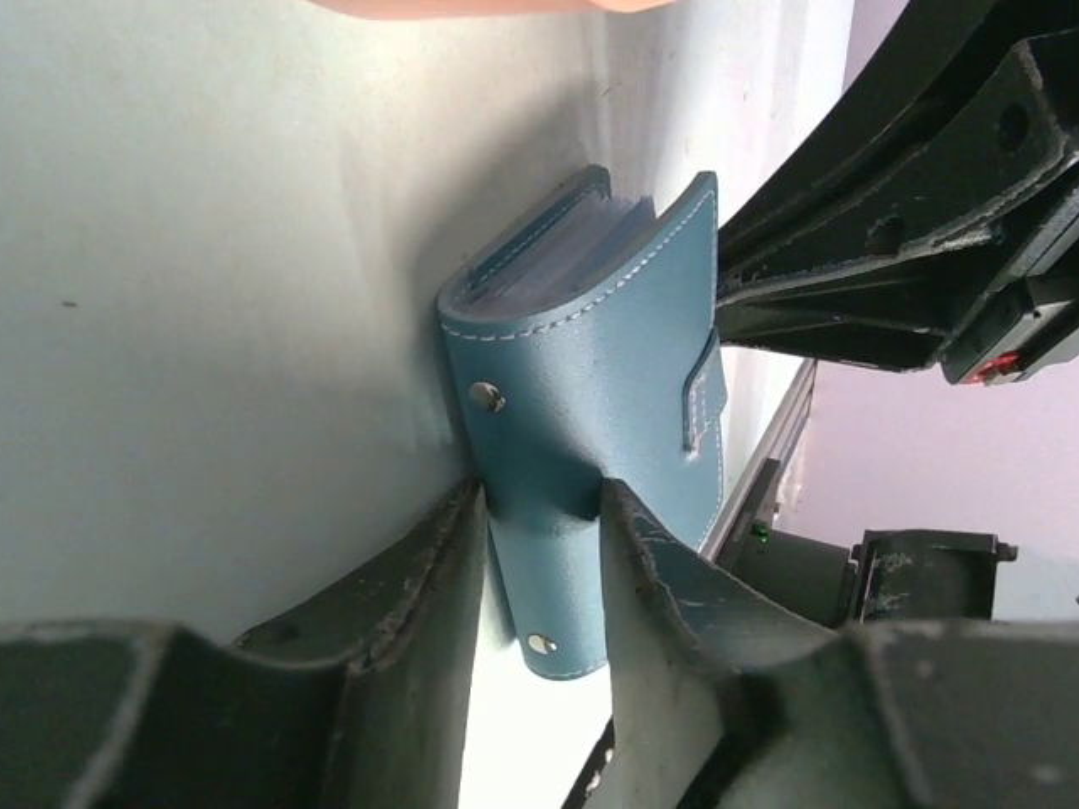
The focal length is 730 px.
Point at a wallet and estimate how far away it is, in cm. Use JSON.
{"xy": [579, 307], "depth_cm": 12.4}
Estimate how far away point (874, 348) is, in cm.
19.7
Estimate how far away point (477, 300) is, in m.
0.130
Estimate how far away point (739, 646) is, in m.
0.068
